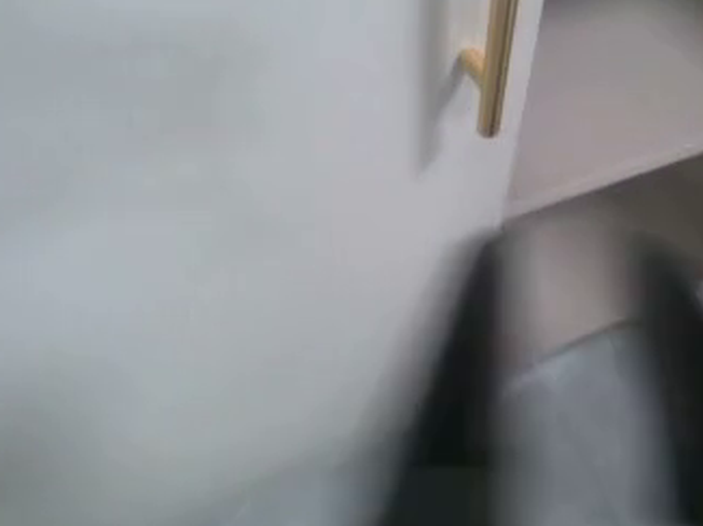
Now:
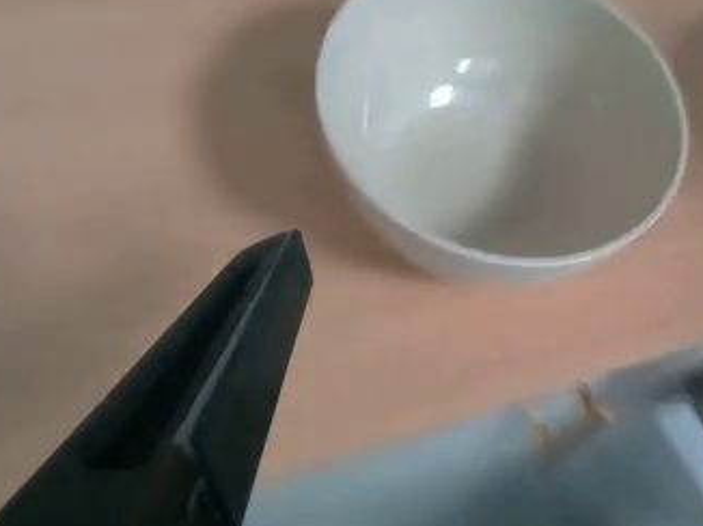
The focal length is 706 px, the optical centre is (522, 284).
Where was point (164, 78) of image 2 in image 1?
out of view
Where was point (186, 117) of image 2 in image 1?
out of view
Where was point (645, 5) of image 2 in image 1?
out of view
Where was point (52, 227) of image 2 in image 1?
out of view
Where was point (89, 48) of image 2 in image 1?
out of view
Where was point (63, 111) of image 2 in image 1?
out of view
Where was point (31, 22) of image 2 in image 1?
out of view
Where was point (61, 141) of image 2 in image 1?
out of view
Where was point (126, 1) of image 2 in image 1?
out of view
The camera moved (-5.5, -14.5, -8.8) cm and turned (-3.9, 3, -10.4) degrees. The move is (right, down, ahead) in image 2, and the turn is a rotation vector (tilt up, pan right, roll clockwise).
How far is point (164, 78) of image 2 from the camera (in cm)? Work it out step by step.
In image 1: out of view, so can't triangulate
Depth ≈ 30.6 cm
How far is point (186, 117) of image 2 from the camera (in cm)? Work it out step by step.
In image 1: out of view, so can't triangulate
Depth ≈ 30.2 cm
